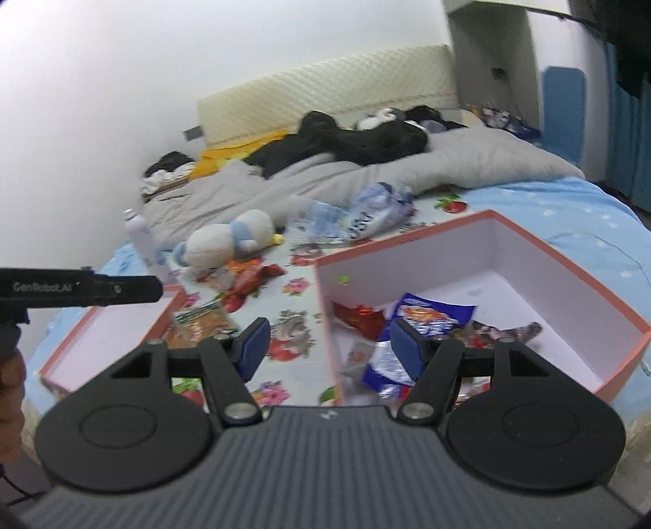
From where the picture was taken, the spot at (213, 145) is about 200.2cm away.
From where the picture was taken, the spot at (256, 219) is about 70.8cm away.
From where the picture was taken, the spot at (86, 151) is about 128.0cm away.
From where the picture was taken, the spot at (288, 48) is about 172.1cm away.
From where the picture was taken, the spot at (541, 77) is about 123.5cm away.
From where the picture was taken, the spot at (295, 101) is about 184.8cm away.
